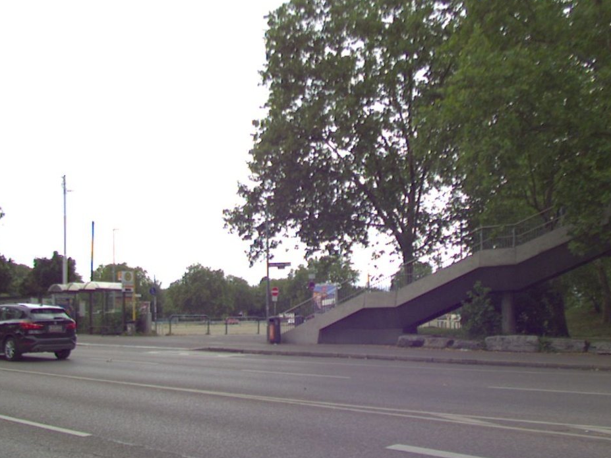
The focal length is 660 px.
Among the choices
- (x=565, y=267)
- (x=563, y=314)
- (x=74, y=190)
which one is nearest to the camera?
(x=565, y=267)

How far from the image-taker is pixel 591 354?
1968 centimetres

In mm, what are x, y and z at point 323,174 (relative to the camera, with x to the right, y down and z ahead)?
(884, -2586, 33032)

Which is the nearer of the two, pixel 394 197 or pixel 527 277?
pixel 527 277

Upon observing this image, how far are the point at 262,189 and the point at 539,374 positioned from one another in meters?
18.5

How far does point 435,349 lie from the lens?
885 inches

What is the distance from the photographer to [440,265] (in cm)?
2901

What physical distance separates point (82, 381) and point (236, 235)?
65.3 ft

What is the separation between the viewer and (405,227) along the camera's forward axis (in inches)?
1310

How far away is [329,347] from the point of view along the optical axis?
23399 millimetres

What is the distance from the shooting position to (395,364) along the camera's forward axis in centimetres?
1792

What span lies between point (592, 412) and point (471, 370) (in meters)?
7.42

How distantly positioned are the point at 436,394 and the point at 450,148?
11.1 metres

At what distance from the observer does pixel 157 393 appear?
1040cm

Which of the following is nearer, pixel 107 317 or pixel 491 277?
pixel 491 277

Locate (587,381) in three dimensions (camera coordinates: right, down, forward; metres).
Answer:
(5.70, 3.00, 13.39)

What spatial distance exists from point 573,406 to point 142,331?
27.7 meters

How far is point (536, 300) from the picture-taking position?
2958 cm

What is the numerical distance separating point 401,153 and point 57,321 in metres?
17.6

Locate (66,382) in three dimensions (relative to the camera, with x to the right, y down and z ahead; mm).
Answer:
(-4521, 2808, 12022)

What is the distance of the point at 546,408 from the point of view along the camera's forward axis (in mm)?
9146

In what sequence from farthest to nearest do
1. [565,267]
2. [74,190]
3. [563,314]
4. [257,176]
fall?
[74,190], [563,314], [257,176], [565,267]

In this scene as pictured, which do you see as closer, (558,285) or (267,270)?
(267,270)
